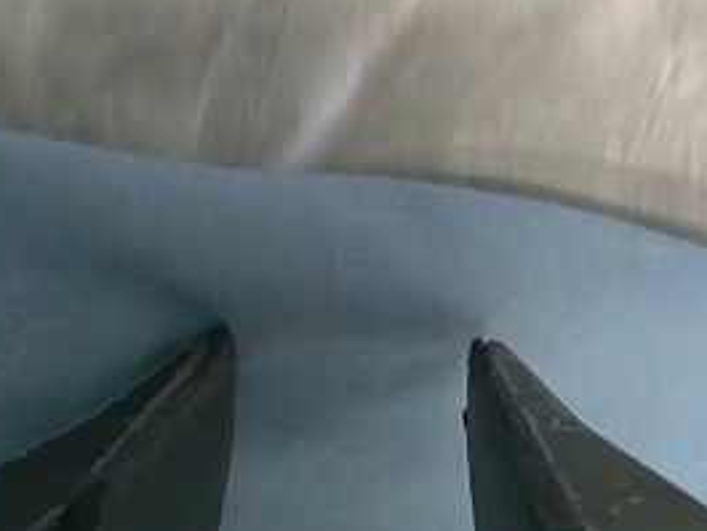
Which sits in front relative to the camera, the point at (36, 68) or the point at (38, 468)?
The point at (38, 468)
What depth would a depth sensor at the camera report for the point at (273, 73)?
Approximately 14.5 centimetres
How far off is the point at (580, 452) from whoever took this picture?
Approximately 10.0 centimetres
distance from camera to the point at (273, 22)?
Approximately 14.3 centimetres
